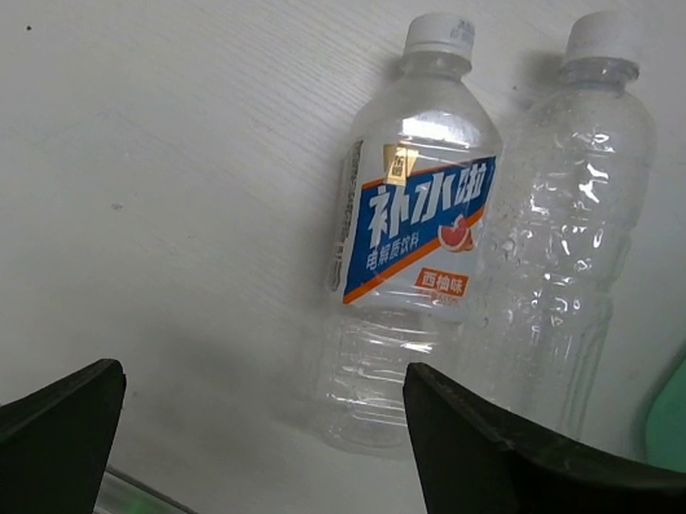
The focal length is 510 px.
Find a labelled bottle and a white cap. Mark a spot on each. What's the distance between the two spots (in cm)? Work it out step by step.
Labelled bottle: at (420, 165), depth ≈ 20.4 cm
White cap: at (448, 33), depth ≈ 21.1 cm
Gap across the image ≈ 6.0 cm
Depth gap = 21.1 - 20.4 = 0.7 cm
Distance = √(gap across the image² + depth gap²) = √(6.0² + 0.7²) = 6.0 cm
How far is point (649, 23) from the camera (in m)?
0.250
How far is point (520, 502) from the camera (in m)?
0.077
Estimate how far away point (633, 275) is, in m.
0.273
